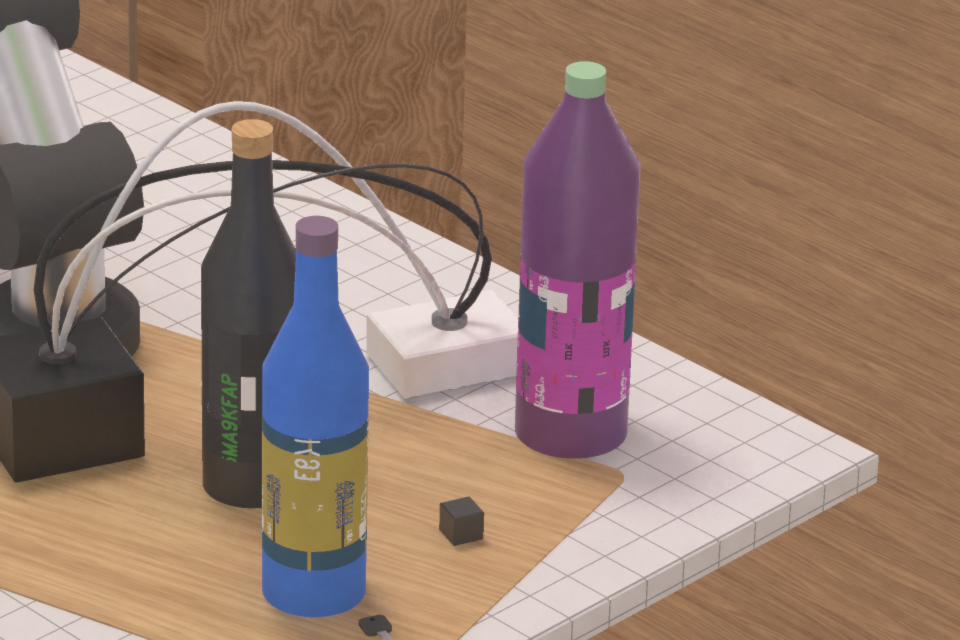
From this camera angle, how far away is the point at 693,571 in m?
3.246

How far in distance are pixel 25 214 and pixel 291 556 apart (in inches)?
15.90

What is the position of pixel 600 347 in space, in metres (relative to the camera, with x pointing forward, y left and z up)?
(3.304, -0.092, -0.021)

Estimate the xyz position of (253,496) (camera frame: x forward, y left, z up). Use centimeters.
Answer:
(326.8, 17.0, -13.3)

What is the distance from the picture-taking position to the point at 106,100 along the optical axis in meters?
3.869

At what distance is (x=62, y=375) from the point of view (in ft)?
10.779

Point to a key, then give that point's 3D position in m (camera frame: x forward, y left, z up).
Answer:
(376, 626), at (3.131, 0.075, -0.221)

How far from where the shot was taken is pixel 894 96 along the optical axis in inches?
228.97

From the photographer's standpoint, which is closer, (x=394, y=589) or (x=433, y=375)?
(x=394, y=589)

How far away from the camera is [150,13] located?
439.4cm

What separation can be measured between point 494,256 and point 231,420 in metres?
2.172

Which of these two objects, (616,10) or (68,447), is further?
(616,10)

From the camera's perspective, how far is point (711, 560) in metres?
3.258

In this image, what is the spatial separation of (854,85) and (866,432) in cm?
91.5

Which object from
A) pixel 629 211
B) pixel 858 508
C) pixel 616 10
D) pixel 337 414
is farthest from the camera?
pixel 616 10

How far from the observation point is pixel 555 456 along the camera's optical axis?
10.989 ft

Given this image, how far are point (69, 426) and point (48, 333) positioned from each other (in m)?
0.073

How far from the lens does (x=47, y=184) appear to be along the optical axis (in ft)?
11.036
